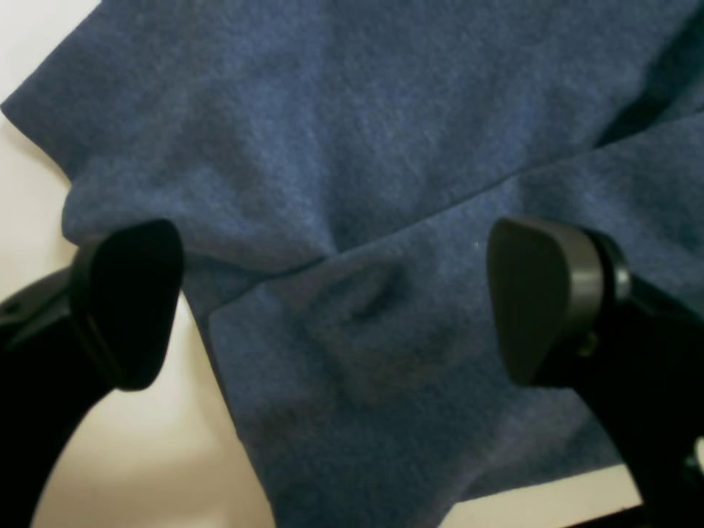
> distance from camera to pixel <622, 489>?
Approximately 0.160 meters
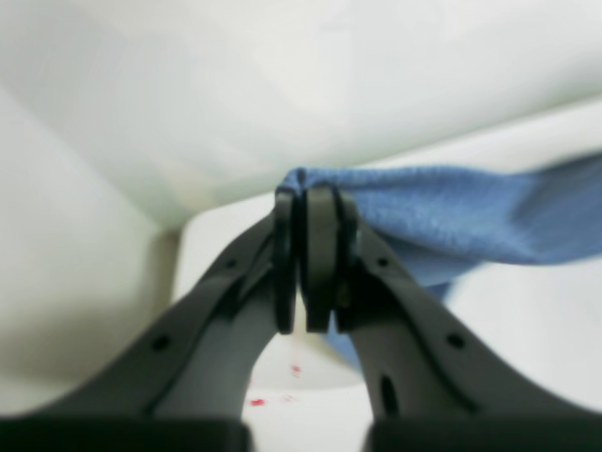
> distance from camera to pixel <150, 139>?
Approximately 0.578 meters
